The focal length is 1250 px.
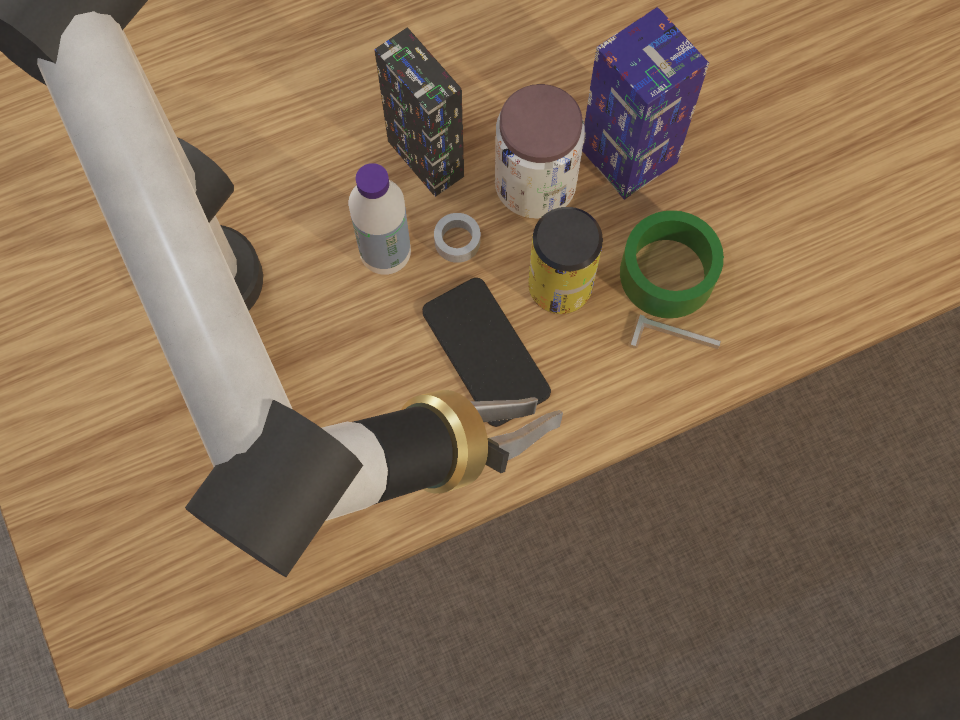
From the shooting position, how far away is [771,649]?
6.792ft

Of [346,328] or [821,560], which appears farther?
[821,560]

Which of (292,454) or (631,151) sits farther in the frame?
(631,151)

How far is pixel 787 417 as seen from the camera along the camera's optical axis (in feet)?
7.205

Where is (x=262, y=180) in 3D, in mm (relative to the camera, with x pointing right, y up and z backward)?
(-230, 190, -1323)

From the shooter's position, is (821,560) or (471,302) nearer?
(471,302)

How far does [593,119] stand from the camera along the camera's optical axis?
1.255m

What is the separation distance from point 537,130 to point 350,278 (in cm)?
25.2

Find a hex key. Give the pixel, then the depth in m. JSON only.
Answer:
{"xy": [668, 330], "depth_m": 1.261}

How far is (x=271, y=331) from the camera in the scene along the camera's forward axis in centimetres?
127.0

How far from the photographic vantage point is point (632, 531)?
2133 millimetres

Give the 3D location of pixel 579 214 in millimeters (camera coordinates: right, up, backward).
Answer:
(94, 137, -1177)

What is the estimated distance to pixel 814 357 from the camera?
4.134 ft

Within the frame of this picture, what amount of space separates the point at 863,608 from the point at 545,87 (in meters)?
1.258

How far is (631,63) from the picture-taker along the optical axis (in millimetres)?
1141

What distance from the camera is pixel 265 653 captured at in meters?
2.069

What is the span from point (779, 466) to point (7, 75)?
1.402 meters

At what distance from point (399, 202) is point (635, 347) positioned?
0.281 m
